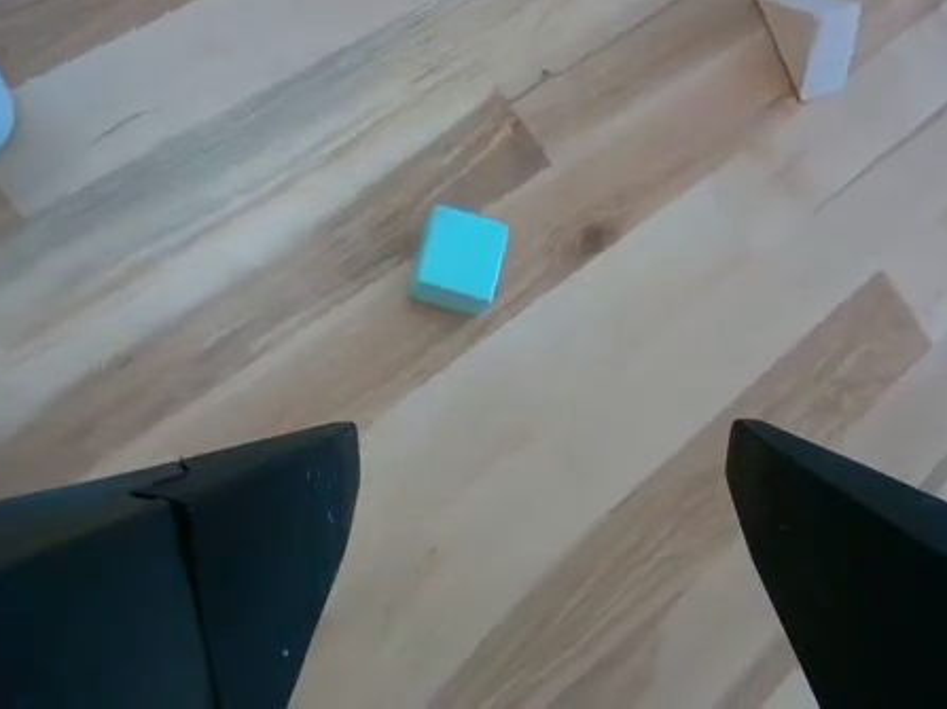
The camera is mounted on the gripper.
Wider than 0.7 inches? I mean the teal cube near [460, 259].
yes

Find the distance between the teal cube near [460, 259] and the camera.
Looks like 25.1 centimeters.

